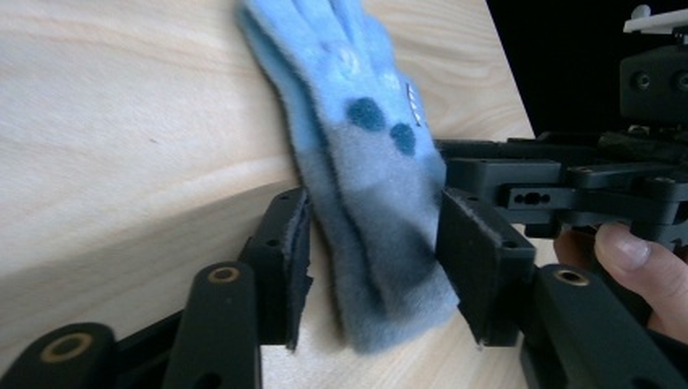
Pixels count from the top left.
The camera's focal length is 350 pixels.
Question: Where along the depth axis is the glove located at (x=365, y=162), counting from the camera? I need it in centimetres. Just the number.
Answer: 11.3

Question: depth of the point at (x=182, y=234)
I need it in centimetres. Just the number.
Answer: 8.5

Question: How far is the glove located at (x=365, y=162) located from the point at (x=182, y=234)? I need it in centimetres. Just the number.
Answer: 5.8

